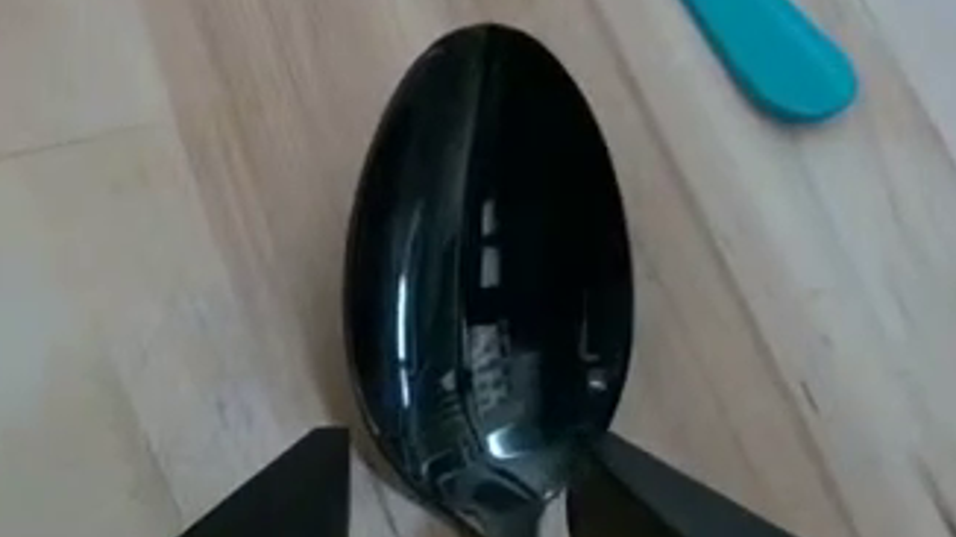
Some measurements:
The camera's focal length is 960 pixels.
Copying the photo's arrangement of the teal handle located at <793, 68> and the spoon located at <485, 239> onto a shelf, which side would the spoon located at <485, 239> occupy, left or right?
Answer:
Left
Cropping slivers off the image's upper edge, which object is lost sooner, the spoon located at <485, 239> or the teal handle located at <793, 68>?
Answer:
The teal handle
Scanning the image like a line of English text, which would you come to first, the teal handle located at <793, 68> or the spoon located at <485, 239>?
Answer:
The spoon
